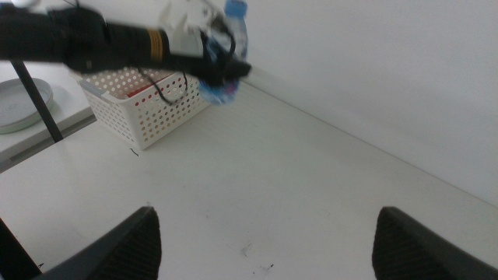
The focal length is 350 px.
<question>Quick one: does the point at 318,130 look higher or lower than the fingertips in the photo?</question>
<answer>Higher.</answer>
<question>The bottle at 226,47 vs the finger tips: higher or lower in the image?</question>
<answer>Higher.</answer>
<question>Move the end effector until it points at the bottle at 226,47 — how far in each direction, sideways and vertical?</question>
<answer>Left by 3.8 centimetres; up by 2.4 centimetres.</answer>
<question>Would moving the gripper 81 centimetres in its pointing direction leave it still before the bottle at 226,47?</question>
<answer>No.</answer>
